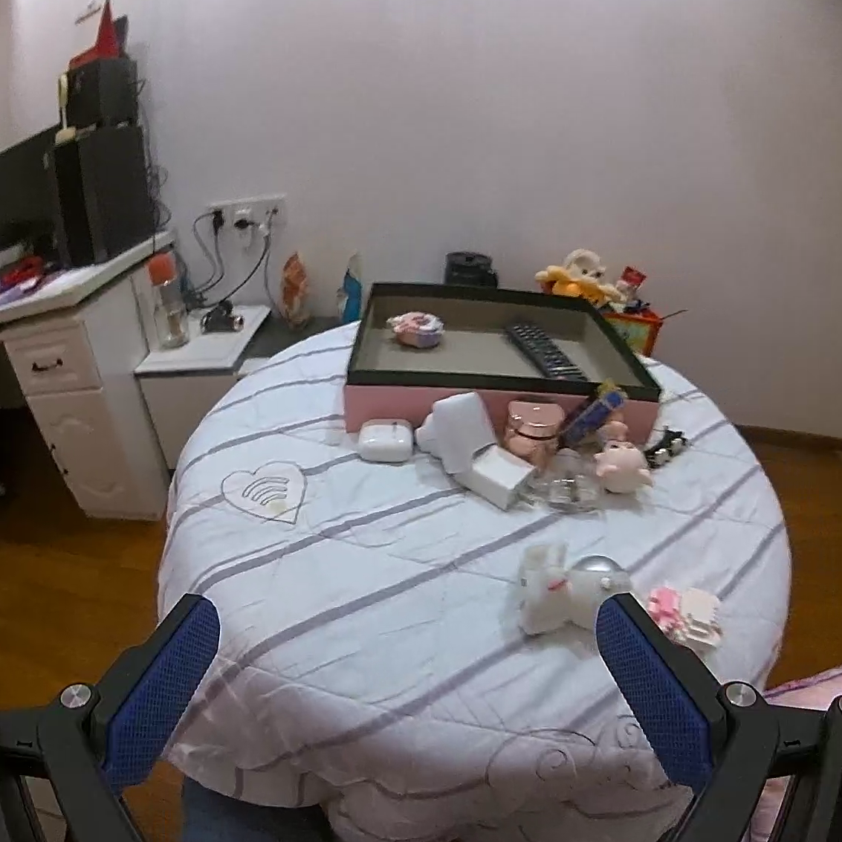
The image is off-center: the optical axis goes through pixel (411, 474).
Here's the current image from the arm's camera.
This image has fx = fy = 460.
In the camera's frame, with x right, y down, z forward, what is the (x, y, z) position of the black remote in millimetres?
(160, -126, 486)
